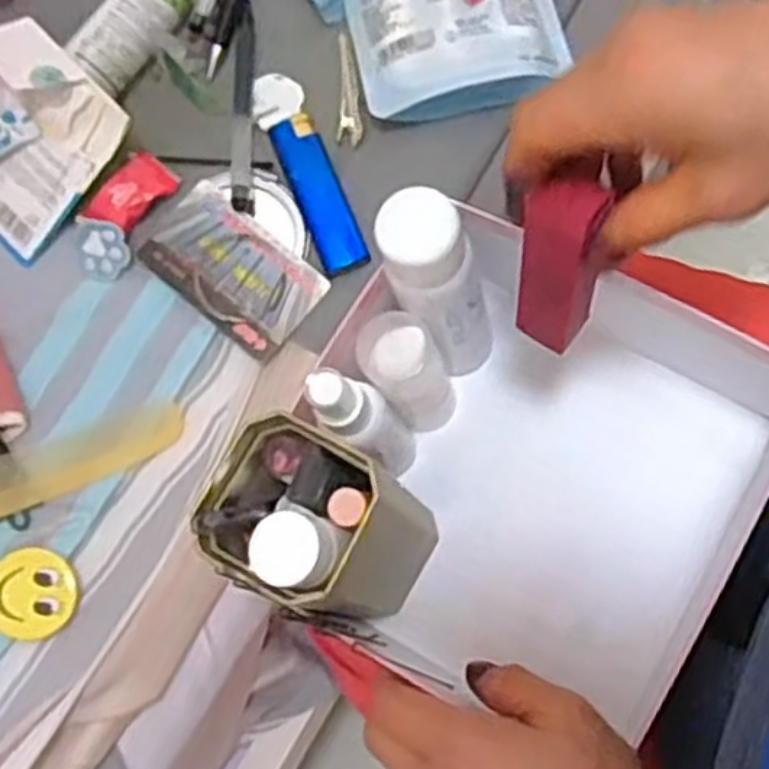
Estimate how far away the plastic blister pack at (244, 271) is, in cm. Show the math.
Edge pixels: (159, 212), (298, 328)
Physical size ≈ 9.0 cm
Size in pixels = √((298 − 159)² + (328 − 212)²) = 181 px
Focal length ≈ 970 px
Depth = focal length × physical size ÷ size in pixels = 970 × 9.0 ÷ 181 = 48.2 cm
